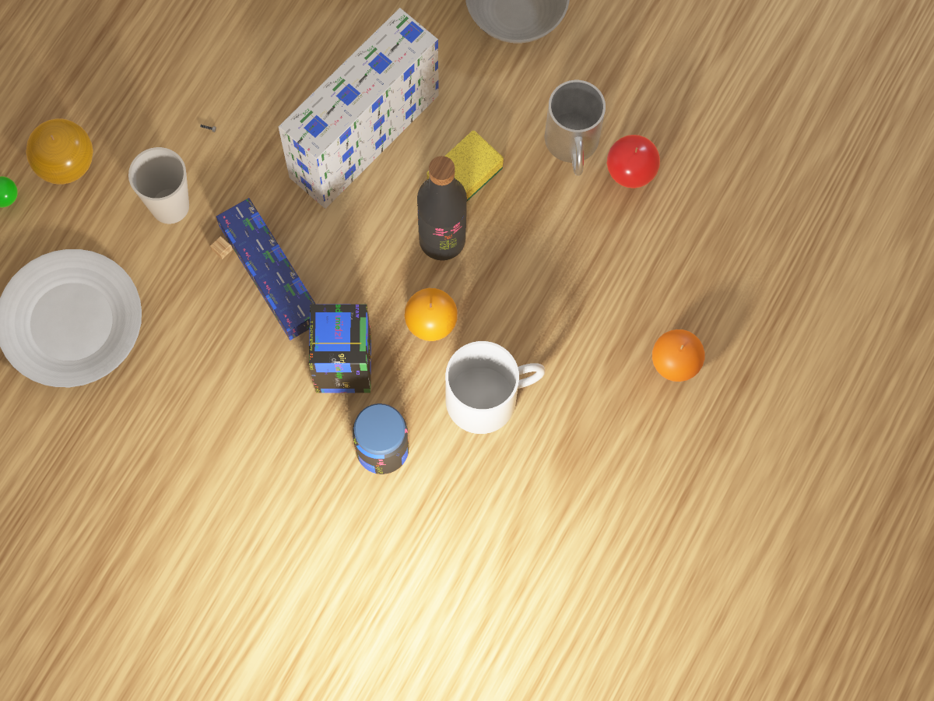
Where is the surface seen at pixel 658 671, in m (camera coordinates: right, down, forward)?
(0.228, 0.382, 2.138)

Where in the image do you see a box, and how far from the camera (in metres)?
[361, 108], 2.171 metres

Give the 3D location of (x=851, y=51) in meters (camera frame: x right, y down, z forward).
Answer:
(0.510, -0.397, 2.381)

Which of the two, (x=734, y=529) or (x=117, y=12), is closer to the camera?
(x=734, y=529)

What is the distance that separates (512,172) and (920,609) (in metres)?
0.75

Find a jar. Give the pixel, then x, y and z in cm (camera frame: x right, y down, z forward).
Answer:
(380,438), at (-10.1, 10.4, 210.9)

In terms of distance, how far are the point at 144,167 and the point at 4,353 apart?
28.8 centimetres

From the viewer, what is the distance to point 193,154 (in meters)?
2.33

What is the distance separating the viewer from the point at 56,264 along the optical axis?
7.430ft

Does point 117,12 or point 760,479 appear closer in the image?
point 760,479

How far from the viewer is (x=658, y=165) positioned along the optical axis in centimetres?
228.3

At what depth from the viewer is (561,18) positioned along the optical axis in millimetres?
2340

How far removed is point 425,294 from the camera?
221.5cm

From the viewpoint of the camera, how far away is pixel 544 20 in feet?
7.81

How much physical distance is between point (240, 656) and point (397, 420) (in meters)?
0.34

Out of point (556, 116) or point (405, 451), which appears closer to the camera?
point (405, 451)

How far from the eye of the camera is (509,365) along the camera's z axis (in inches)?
85.57

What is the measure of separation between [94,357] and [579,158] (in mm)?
654

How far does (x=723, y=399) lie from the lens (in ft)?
7.34
